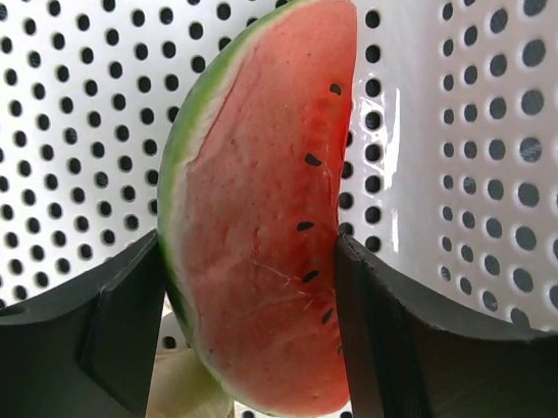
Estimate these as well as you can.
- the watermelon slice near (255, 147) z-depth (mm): 112
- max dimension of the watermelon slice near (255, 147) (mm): 117
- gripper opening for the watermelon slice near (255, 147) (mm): 54
